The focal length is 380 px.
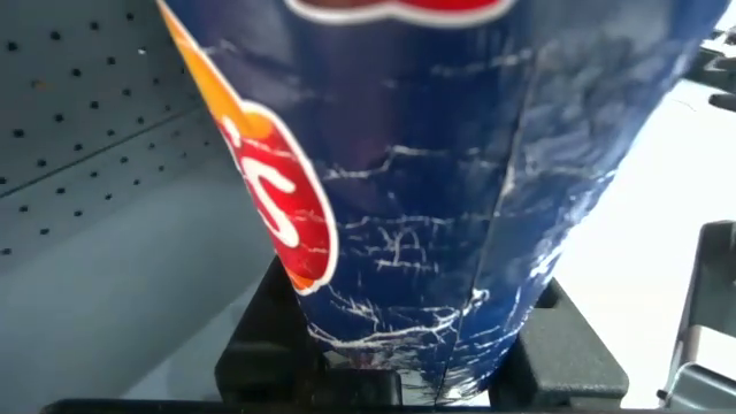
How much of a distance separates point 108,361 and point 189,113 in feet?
0.69

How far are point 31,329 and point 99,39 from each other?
19.2 cm

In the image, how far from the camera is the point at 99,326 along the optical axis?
0.23 metres

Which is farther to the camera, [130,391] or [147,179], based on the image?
[147,179]

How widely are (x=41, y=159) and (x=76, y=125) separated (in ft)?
0.10

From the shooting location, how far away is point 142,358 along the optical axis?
8.65 inches

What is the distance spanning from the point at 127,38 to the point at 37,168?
0.11 metres

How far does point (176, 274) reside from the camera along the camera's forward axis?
0.866ft

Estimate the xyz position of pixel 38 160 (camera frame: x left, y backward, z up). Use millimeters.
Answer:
(233, -265, 39)

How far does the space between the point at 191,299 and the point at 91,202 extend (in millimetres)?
132

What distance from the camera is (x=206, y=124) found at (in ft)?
1.15

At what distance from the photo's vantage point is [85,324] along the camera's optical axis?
230 millimetres

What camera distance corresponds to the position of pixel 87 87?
26.4cm

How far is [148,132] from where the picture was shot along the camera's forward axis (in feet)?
1.03

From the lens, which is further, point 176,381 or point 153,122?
point 153,122

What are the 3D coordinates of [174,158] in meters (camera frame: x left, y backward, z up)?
(0.175, -0.341, 0.051)

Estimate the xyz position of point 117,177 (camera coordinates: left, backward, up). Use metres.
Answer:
(0.205, -0.308, 0.031)

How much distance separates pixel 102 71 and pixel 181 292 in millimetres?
167

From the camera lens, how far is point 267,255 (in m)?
0.29

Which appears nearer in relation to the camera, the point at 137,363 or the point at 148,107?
the point at 137,363

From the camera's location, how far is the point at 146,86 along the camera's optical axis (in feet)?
0.97
